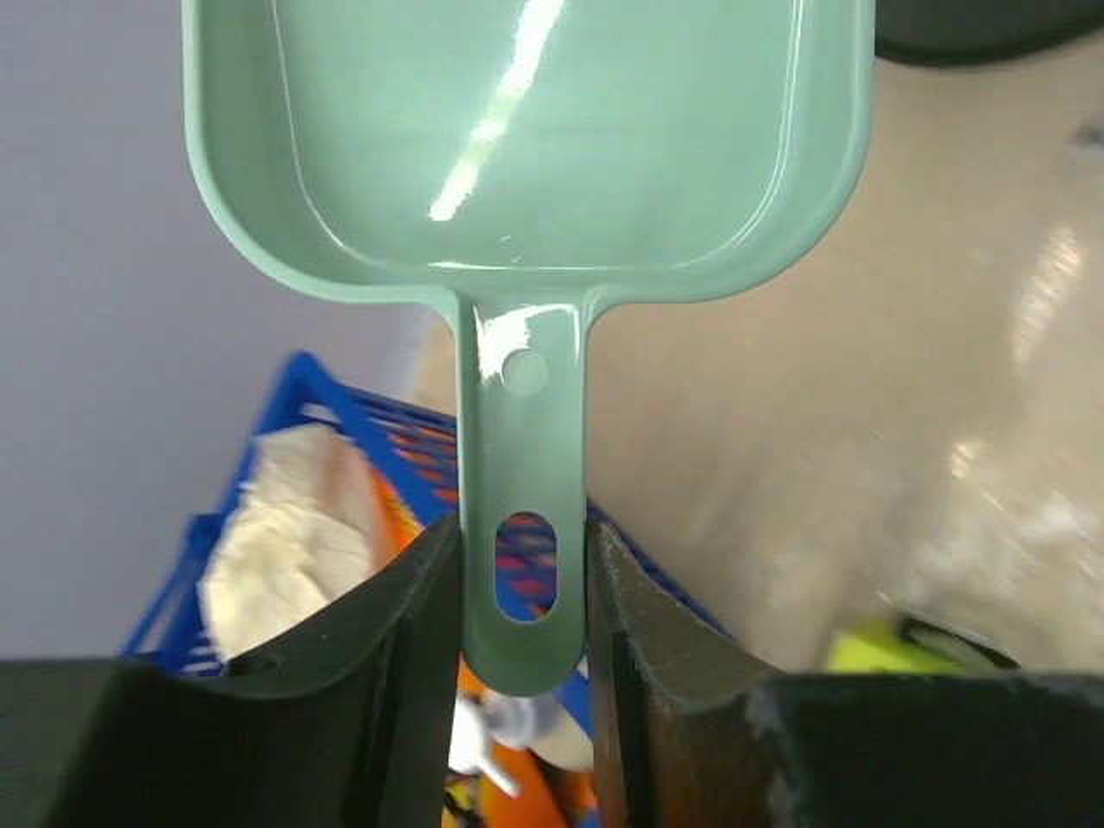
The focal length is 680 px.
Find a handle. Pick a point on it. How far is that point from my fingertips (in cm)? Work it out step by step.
Where the fingertips would meet: at (525, 530), depth ~ 14.8 cm
Handle: at (520, 352), depth ~ 13.8 cm
Forward = object depth - fingertip depth = 13.8 - 14.8 = -1.0 cm
Right of the fingertips ~ -0.1 cm
Down from the fingertips ~ -3.8 cm
Straight-line distance = sqrt(forward**2 + right**2 + down**2) = sqrt((-1.0)**2 + (-0.1)**2 + (-3.8)**2) = 3.9 cm
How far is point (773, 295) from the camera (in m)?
0.414
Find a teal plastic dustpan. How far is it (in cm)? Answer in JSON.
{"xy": [514, 164], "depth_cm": 15.2}
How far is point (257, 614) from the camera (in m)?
0.336
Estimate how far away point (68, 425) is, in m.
0.454
